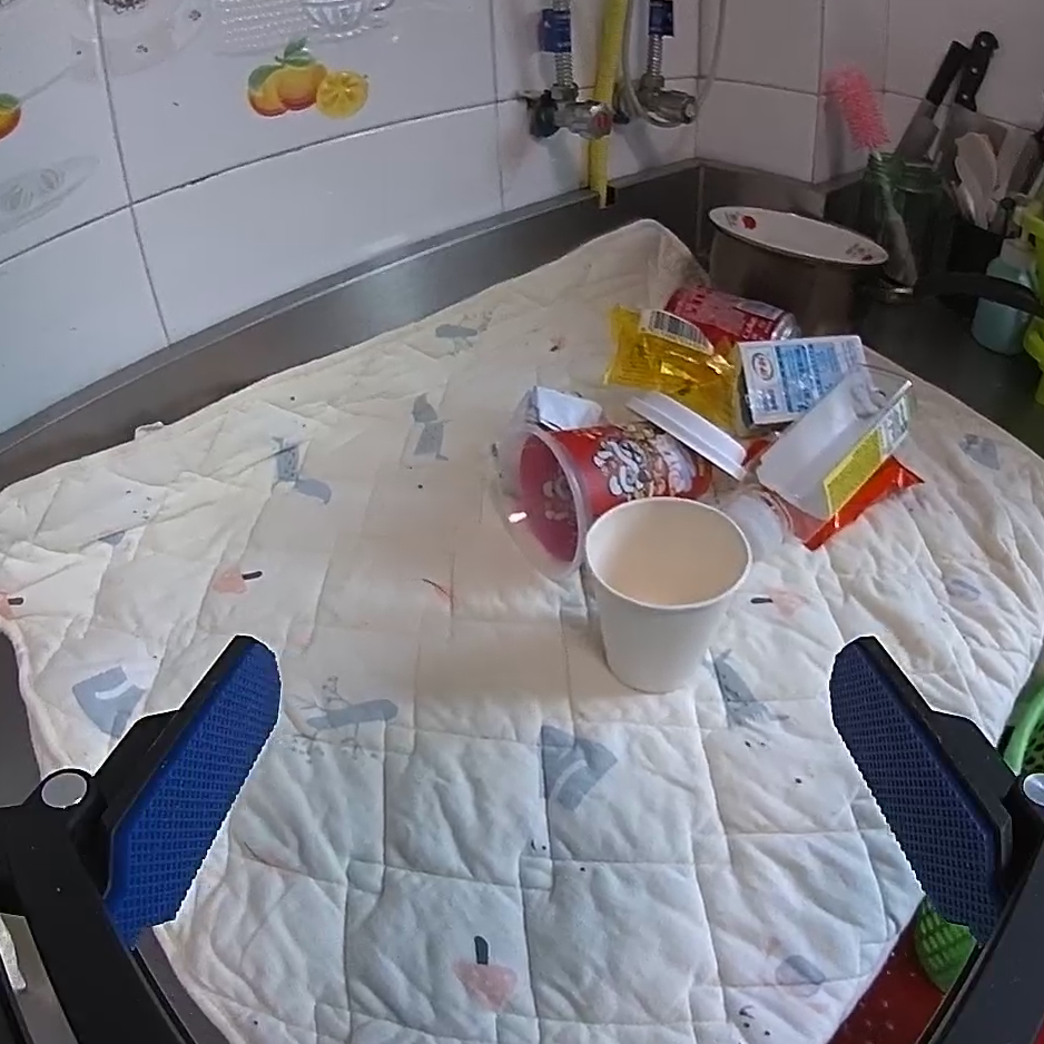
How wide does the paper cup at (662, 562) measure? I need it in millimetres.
69
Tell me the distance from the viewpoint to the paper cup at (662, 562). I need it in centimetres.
32.9
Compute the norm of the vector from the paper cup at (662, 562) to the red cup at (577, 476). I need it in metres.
0.066
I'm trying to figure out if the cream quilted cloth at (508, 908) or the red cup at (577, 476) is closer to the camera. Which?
cream quilted cloth
